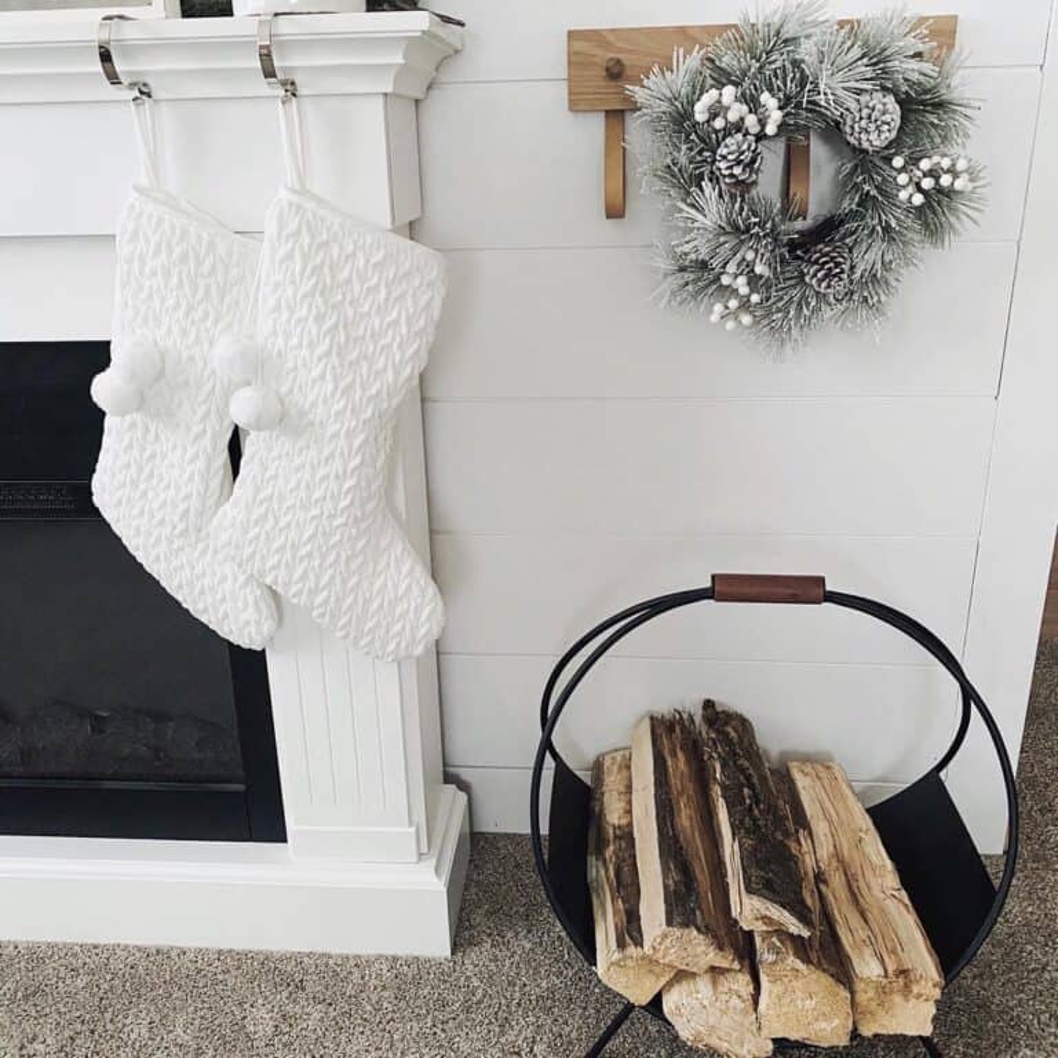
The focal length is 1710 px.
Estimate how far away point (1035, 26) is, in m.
1.807
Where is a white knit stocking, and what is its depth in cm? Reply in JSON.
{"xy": [175, 407], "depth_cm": 177.5}
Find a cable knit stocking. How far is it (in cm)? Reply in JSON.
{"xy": [334, 422], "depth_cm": 174.5}
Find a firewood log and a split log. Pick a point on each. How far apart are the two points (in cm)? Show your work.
Firewood log: pixel (803, 960), depth ≈ 175.3 cm
Split log: pixel (867, 908), depth ≈ 185.7 cm
Gap across the image ≈ 9.1 cm
Depth gap = 185.7 - 175.3 = 10.4 cm
Distance = √(gap across the image² + depth gap²) = √(9.1² + 10.4²) = 13.8 cm
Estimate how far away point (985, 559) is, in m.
2.026
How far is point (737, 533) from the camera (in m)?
2.043
